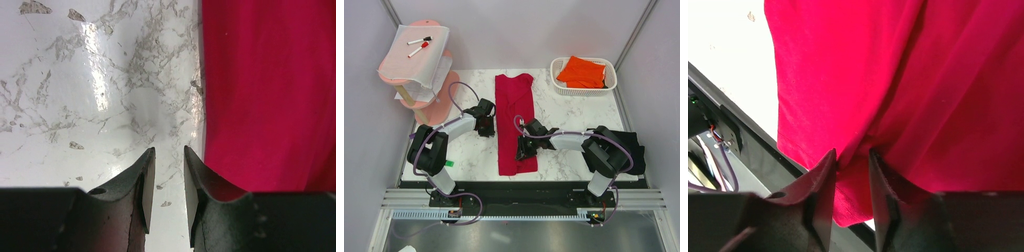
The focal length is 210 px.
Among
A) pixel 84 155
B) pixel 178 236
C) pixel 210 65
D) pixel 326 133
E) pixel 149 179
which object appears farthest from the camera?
pixel 178 236

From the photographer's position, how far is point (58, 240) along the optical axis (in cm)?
3.0

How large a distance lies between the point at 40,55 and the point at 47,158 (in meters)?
0.079

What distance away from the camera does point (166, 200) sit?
203mm

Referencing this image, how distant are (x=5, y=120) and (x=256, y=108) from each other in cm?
18.2

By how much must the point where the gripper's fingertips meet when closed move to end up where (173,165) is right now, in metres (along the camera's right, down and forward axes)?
(0.004, 0.016, 0.033)

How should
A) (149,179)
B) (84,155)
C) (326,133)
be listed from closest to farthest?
(149,179) → (84,155) → (326,133)

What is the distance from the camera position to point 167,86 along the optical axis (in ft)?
0.476

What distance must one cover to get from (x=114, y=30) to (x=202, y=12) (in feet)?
0.178

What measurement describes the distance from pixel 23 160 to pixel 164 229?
0.507ft

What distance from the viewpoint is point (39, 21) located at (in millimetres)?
115

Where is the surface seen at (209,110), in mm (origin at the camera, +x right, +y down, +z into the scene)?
(30, -12, 158)

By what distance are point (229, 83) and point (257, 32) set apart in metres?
0.037

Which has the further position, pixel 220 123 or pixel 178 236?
pixel 178 236

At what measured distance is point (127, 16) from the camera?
0.120 metres

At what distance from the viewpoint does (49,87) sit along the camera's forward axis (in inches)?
5.25

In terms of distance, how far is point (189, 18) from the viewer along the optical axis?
0.125 meters

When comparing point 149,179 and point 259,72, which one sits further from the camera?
point 259,72

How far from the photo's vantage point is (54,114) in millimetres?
143

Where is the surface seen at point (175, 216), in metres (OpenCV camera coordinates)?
(0.005, 0.095, 0.217)

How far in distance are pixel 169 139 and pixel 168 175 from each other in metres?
0.039

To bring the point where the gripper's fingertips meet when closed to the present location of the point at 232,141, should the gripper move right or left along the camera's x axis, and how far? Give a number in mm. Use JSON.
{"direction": "right", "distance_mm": 54}

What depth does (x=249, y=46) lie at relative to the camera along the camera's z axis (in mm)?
135

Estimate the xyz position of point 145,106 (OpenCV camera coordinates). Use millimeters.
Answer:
(-18, -15, 150)

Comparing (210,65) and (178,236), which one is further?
(178,236)

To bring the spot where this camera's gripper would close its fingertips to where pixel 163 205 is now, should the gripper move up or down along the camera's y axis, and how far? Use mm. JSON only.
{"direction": "down", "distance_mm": 60}

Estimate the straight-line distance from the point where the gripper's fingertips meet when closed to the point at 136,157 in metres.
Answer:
0.036
